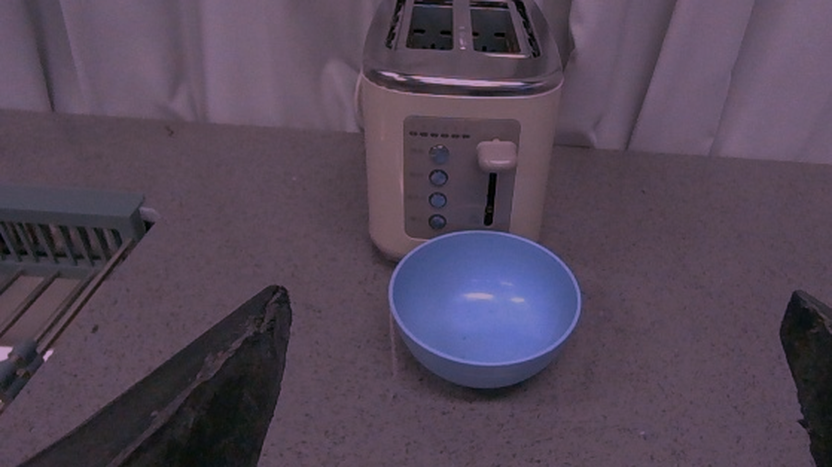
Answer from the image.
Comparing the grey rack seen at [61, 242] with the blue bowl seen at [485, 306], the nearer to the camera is the blue bowl.
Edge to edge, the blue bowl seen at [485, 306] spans 0.131 m.
